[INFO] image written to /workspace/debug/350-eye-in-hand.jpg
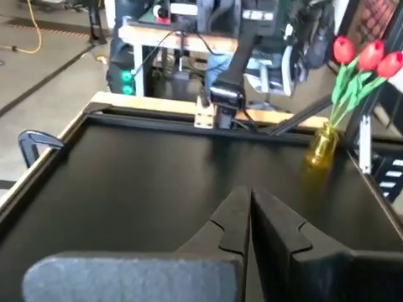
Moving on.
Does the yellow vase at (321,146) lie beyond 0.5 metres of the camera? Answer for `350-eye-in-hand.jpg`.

Yes.

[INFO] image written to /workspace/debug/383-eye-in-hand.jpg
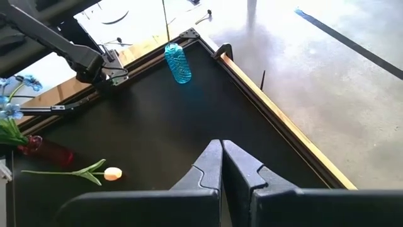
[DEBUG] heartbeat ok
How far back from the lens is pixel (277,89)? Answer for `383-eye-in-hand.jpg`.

1.63 metres.

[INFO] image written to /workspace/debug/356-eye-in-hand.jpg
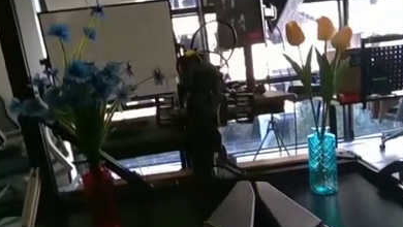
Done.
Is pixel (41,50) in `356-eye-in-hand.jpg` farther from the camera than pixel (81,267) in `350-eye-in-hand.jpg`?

Yes.

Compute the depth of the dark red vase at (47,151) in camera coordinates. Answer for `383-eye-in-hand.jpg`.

0.53 metres.

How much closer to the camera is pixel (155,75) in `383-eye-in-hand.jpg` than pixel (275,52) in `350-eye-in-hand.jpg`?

1.22 metres.

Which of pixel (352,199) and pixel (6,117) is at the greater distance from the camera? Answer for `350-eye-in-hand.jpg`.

Pixel (6,117).

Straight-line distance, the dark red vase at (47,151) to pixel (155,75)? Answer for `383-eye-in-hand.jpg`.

0.39 metres.

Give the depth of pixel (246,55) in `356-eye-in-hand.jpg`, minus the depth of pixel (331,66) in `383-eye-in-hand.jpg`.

-0.27 metres.

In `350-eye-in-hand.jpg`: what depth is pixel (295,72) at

2.05 metres.

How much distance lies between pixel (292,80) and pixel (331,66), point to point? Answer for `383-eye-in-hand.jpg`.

0.35 metres.

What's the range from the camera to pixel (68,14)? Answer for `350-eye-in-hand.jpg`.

4.85 metres.

